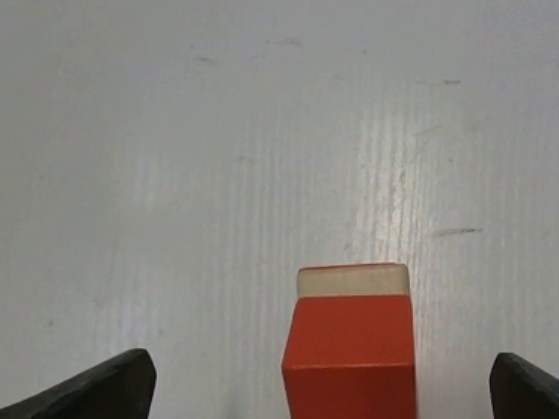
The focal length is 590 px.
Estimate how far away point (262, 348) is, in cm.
22.8
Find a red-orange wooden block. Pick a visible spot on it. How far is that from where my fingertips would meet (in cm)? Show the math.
Where the fingertips would meet: pixel (318, 365), depth ≈ 14.9 cm
Red-orange wooden block: pixel (350, 353), depth ≈ 13.5 cm
Forward = object depth - fingertip depth = 13.5 - 14.9 = -1.4 cm
Right of the fingertips ≈ 0.8 cm
Down from the fingertips ≈ -0.5 cm
Distance = √(forward² + right² + down²) = √((-1.4)² + 0.8² + (-0.5)²) = 1.7 cm
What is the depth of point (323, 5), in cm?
25.4
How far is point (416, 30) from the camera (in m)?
0.247
